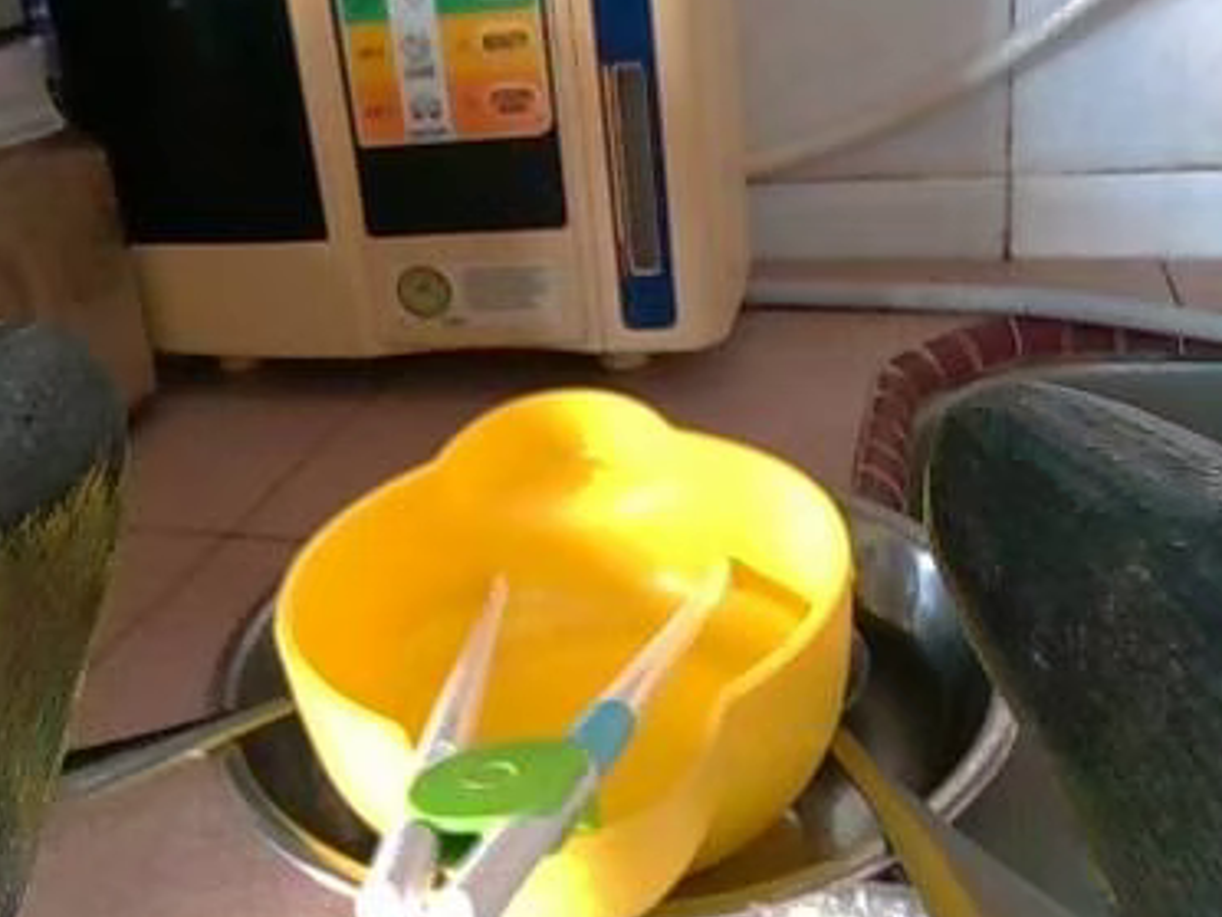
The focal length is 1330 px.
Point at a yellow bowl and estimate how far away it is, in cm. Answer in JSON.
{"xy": [569, 494], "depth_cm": 31.0}
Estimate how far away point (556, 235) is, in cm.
44.3
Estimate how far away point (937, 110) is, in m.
0.548
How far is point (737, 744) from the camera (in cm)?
21.0
